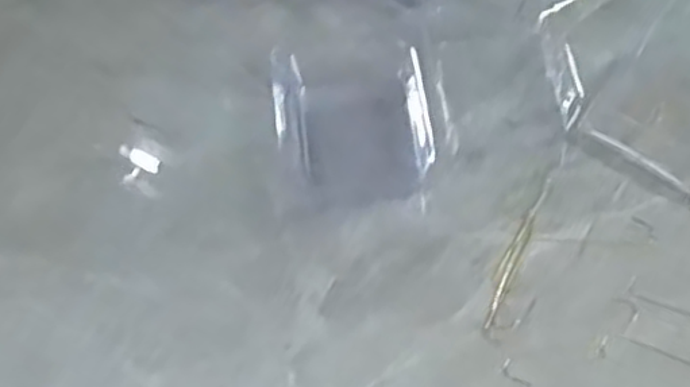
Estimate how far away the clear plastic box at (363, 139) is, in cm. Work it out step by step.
Edges: (274, 129), (436, 129)
True size ≈ 7.6 cm
Size in the image = 436 - 274 = 162 px
Focal length ≈ 890 px
Distance from the camera = focal length * true size / size in the image = 890 * 7.6 / 162 = 41.8 cm
